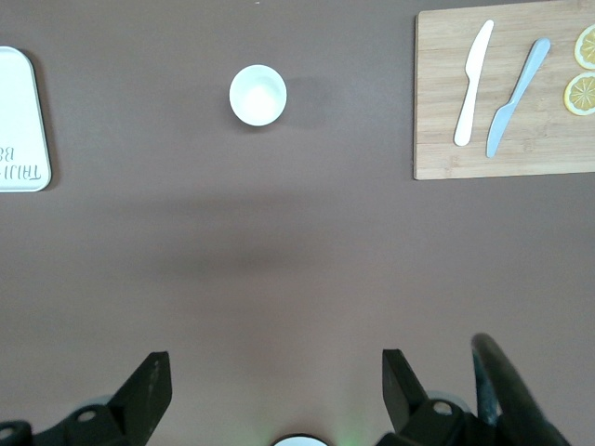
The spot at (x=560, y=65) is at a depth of 20 inches.
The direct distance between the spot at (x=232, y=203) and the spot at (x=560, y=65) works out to 21 inches.
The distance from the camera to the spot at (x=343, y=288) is 24 inches.
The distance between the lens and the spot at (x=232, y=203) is 23 inches.
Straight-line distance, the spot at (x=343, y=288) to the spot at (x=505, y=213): 11 inches.
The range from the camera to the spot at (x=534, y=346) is 24 inches.
